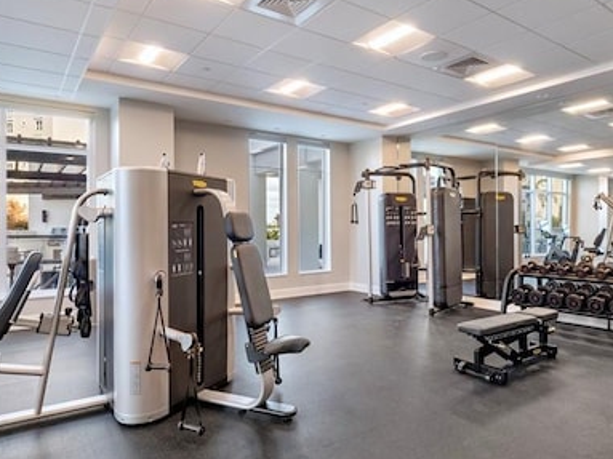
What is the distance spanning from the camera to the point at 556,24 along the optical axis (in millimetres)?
4135

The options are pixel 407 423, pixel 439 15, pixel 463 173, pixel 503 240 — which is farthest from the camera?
pixel 463 173

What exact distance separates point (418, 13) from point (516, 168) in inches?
215

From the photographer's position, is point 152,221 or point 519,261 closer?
point 152,221

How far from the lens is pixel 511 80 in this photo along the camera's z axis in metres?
5.77

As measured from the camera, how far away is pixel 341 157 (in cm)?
922

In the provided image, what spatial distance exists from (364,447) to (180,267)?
1.77 meters

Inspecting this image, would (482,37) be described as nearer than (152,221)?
No

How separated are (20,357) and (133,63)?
3.39 m

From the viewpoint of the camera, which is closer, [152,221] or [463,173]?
[152,221]

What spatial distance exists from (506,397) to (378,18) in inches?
136

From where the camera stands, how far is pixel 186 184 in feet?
11.4

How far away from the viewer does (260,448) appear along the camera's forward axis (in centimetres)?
269

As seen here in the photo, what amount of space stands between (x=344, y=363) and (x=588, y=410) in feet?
6.71

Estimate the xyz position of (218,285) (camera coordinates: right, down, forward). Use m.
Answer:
(-0.70, 0.45, 3.70)

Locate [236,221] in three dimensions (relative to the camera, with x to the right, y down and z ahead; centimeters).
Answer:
(-47, -6, 310)

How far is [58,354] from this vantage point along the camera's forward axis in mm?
4883

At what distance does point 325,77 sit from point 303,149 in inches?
134

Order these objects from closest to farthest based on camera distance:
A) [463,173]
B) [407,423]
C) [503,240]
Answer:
[407,423] < [503,240] < [463,173]

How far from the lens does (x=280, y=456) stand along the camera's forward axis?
2589mm

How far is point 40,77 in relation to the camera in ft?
17.7

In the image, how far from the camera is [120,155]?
6258 mm

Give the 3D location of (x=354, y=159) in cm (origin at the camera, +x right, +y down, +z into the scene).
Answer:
(103, -146, 925)
